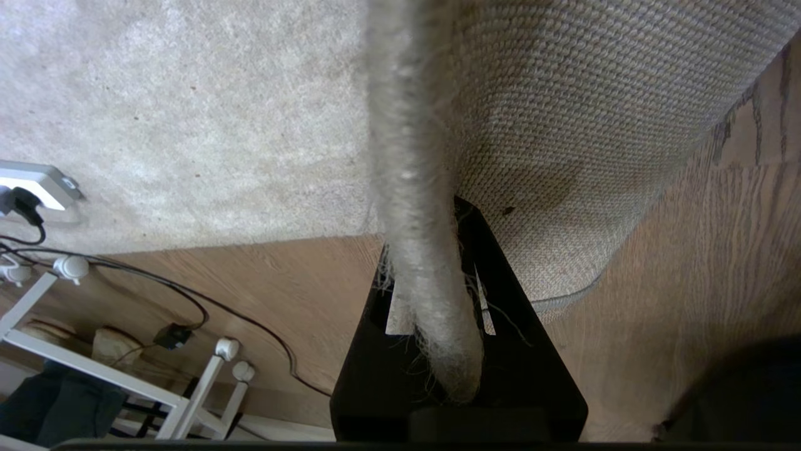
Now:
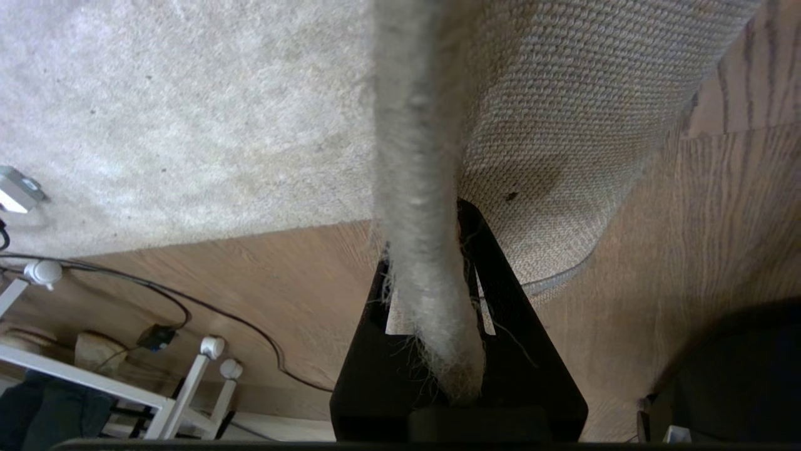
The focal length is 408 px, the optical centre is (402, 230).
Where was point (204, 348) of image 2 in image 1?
[219, 349]
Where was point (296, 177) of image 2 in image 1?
[326, 188]
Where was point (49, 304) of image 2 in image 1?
[73, 299]
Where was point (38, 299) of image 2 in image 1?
[63, 293]
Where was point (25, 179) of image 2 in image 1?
[65, 178]
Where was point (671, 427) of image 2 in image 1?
out of view
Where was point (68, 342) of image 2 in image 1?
[87, 336]
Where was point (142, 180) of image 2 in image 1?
[175, 184]
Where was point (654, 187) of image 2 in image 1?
[681, 214]
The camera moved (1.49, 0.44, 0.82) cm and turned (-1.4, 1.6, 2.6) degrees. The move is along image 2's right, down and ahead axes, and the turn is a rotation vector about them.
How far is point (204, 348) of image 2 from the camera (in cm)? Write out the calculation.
Same point in image 1: (219, 349)
Lens distortion: small
With the camera's turn undone = (219, 349) rotated by (1.4, -1.6, -2.6) degrees = (212, 348)
Shift in x = 212 - 204 = 8 px, too small to triangulate
Depth ≈ 93.5 cm
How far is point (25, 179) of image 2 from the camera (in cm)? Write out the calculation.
Same point in image 1: (65, 178)
Lens distortion: small
With the camera's turn undone = (65, 178) rotated by (1.4, -1.6, -2.6) degrees = (42, 183)
Shift in x = 42 - 25 = 17 px
Pixels from centre = 42 - 402 = -360 px
Depth = (focal length × move right - pixels from centre × move ahead) / shift = (408 × 1.49 - (-360) × 0.82) / 17 = (607.92 - (-295.2)) / 17 = 903.12 / 17 = 53.1 cm
